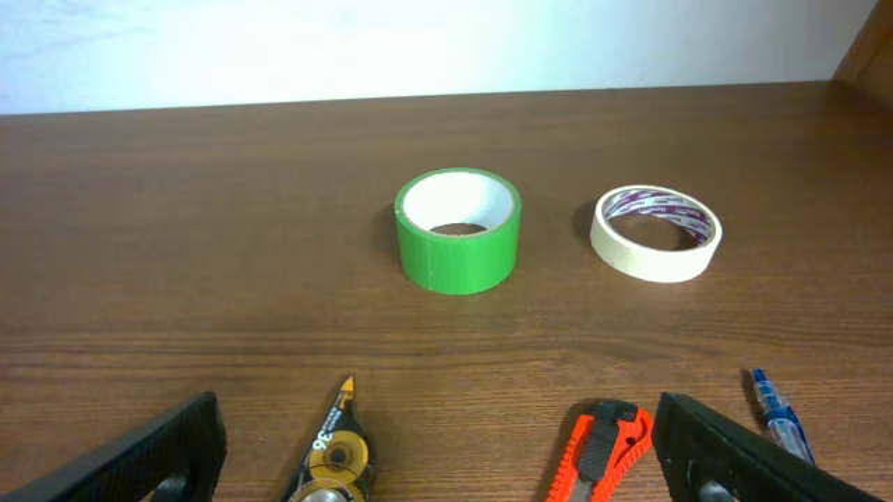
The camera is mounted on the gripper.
If something were placed exactly halfway between the green tape roll @ [454, 264] and the red box cutter, would it appear to the right of the green tape roll @ [454, 264]?
yes

Reading the photo row by row from the top, which of the red box cutter or the green tape roll @ [454, 264] would you reach first?
the green tape roll

If this image were projected onto a thin screen and watched from behind the screen, would the green tape roll @ [454, 264] appear to the right or left of the red box cutter?
right

After mirroring the image left-to-right, which would appear higher, the green tape roll @ [454, 264] or the red box cutter?
the green tape roll

